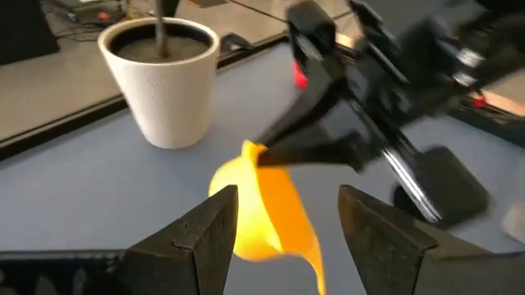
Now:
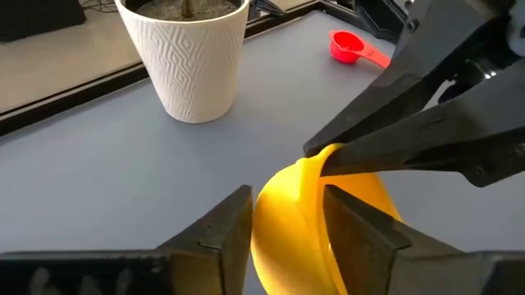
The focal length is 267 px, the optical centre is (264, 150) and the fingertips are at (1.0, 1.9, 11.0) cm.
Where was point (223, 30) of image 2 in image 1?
[195, 69]
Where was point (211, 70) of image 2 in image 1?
[185, 102]
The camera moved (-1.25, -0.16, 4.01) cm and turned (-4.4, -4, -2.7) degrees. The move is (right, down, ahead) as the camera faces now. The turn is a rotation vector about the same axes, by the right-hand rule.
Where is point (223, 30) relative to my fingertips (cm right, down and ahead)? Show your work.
Match in image 1: (195, 69)
Lens distortion: small
Corrected for the turn = (195, 69) rotated by (4.4, 4, 2.7) degrees = (217, 45)
Shift in y = 45 - 30 = 15 px
Pixels from centre = 45 - 150 = -105 px
Depth = (focal length · move down - pixels from centre · move ahead) / shift = (267 · (-0.16) - (-105) · 4.01) / 15 = (-42.72 - (-421.05)) / 15 = 378.33 / 15 = 25.2 cm
Right of the camera = (x - centre x) · depth / focal length = (223 - 264) · 25.2 / 267 = -3.9 cm
Down from the camera = (y - centre y) · depth / focal length = (30 - 150) · 25.2 / 267 = -11.3 cm
From the fingertips = (right, down, depth) - fingertips = (-3.9, -11.3, 25.2) - (1.0, 1.9, 11.0) = (-4.9, -13.2, 14.2) cm
If I closed now, would that point be between the fingertips? no
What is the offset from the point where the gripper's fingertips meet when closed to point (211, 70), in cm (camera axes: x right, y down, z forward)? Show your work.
Match in image 1: (185, 102)
Lens distortion: small
Corrected for the turn = (185, 102) rotated by (4.4, 4, 2.7) degrees = (207, 78)
Shift in y = 78 - 70 = 8 px, too small to triangulate
Depth by eye ≈ 27.5 cm
Right of the camera ≈ -5.6 cm
Down from the camera ≈ -8.3 cm
From the fingertips = (right, down, depth) - fingertips = (-5.6, -8.3, 27.5) - (1.0, 1.9, 11.0) = (-6.6, -10.2, 16.5) cm
If I closed now, would that point be between the fingertips? no
